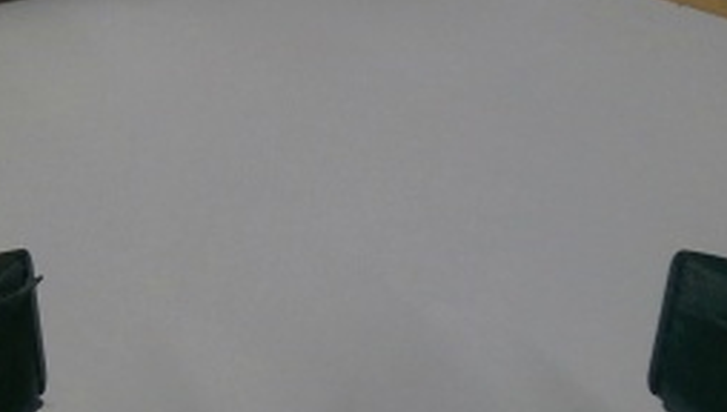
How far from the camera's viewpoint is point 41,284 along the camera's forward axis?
0.593ft

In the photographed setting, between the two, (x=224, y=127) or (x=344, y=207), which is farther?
(x=224, y=127)

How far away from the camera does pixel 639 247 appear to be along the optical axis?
204 mm

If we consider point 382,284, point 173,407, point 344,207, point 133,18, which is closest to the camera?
point 173,407

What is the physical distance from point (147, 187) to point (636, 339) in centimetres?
16.3

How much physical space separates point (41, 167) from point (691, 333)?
22.2 centimetres

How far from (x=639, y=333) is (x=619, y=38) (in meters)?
0.209

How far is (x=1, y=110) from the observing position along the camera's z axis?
0.856 feet

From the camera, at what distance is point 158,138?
0.809 ft

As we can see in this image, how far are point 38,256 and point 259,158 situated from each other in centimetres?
8.7

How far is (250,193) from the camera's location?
219 mm

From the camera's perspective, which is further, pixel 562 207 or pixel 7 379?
pixel 562 207

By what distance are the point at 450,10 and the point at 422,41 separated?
4.9cm

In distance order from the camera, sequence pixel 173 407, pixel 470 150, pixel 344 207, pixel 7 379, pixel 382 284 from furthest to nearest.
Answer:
pixel 470 150 → pixel 344 207 → pixel 382 284 → pixel 173 407 → pixel 7 379

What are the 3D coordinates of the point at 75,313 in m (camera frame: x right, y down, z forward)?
(-0.084, 0.031, 0.171)

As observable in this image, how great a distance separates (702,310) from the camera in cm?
8.4

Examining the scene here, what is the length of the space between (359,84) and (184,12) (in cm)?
13.1

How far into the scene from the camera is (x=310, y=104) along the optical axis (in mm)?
271

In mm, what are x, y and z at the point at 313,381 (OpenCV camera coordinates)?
(-13, 45, 156)

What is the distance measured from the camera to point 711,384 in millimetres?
83

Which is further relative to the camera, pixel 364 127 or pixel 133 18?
pixel 133 18

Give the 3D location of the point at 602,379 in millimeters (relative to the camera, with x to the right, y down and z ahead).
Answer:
(59, 43, 161)

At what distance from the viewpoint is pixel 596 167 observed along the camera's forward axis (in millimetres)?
239
